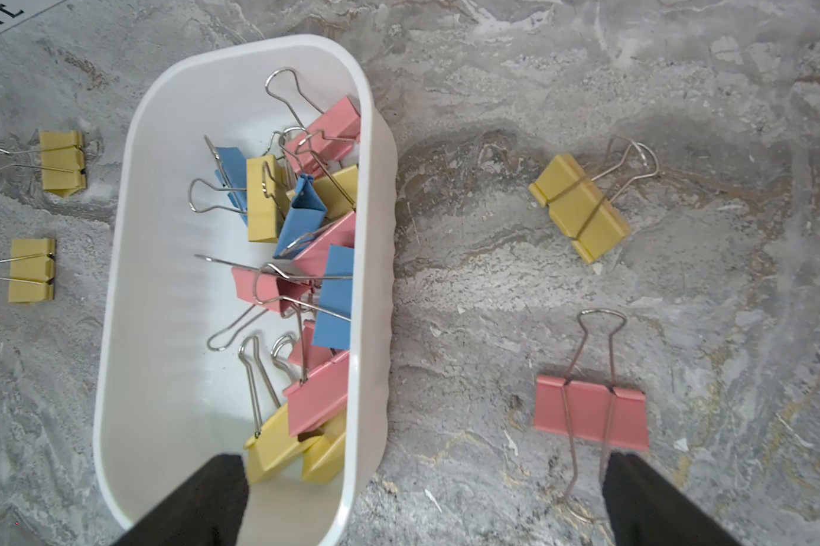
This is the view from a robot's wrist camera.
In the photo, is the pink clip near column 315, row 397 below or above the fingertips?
above
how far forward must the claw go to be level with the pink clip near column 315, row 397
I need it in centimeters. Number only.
9.9
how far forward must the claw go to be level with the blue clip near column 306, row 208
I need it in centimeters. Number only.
15.5
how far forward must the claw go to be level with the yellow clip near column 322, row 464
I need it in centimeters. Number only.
8.7
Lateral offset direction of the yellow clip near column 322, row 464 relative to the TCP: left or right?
left
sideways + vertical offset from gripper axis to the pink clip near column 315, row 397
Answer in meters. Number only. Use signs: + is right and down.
(-0.064, 0.079)
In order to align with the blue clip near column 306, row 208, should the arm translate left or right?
left
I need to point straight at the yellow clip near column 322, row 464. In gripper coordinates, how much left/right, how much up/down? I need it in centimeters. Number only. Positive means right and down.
(-6.1, 11.4)
